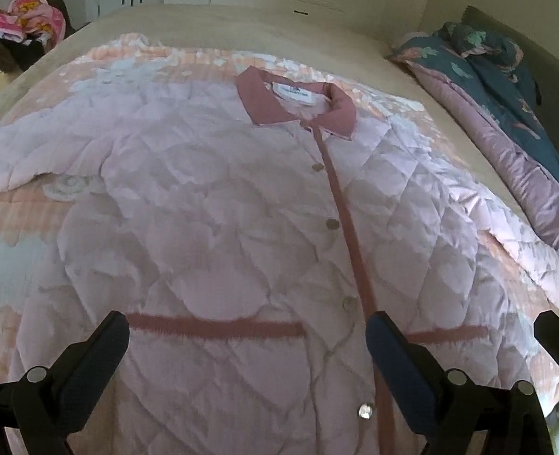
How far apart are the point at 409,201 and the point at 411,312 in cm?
18.3

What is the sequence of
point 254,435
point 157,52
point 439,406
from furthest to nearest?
point 157,52 > point 254,435 > point 439,406

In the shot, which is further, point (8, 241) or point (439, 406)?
point (8, 241)

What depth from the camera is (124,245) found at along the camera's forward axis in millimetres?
233

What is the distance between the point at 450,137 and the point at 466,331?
659 millimetres

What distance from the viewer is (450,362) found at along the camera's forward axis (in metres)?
0.24

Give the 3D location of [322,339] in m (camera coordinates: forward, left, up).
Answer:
(0.227, -0.037, -0.093)

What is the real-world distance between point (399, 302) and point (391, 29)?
2991 mm

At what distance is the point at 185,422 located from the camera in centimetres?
15.7

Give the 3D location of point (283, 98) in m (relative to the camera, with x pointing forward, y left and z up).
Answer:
(0.500, -0.013, 0.238)

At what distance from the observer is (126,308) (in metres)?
0.20

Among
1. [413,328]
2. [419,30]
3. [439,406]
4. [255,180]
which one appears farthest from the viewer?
[419,30]

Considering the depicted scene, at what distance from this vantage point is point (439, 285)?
30.2 cm

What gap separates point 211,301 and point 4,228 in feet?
0.89

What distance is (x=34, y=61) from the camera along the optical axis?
948mm

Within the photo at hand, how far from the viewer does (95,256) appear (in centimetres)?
21.6

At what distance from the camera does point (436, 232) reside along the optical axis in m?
0.36

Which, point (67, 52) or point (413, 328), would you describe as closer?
point (413, 328)

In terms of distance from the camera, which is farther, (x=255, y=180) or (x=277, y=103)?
(x=277, y=103)

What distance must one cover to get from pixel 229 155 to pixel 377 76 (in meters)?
0.80

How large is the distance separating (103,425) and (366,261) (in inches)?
11.25

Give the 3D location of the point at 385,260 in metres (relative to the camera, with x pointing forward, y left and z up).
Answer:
(0.308, -0.119, -0.036)

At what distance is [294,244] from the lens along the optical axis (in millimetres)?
288
